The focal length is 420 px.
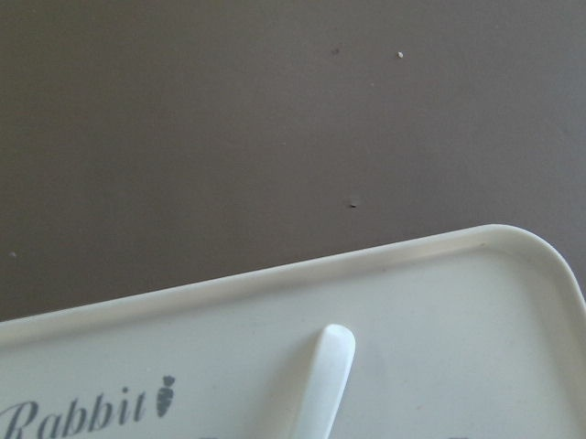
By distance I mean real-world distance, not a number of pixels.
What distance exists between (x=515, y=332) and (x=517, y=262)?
0.111 feet

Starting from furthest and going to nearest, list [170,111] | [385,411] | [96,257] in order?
1. [170,111]
2. [96,257]
3. [385,411]

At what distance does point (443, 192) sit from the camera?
0.730 ft

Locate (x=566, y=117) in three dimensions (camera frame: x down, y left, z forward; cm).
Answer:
(-5.6, -15.2, 23.6)

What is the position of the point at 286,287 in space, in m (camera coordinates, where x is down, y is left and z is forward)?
(0.034, 0.004, 0.204)

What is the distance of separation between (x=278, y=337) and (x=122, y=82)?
6.51 inches

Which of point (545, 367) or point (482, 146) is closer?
point (545, 367)

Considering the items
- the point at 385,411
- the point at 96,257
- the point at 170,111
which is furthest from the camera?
the point at 170,111

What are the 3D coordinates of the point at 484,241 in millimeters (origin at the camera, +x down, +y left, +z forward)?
(12, -93, 207)

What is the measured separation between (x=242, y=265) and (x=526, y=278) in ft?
0.456

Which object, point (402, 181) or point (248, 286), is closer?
point (248, 286)

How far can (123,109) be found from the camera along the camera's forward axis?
23.5cm

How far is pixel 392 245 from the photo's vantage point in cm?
20.6

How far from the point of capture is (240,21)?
25.2cm

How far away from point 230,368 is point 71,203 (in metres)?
0.117

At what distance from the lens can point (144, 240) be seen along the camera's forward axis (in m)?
0.213

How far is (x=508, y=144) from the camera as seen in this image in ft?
0.758

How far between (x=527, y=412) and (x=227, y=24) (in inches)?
10.11

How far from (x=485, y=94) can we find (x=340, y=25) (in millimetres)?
94

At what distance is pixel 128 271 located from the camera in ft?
0.685

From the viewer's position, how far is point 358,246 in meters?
0.214

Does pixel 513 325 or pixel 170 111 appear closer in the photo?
pixel 513 325

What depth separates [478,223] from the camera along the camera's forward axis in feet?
0.714
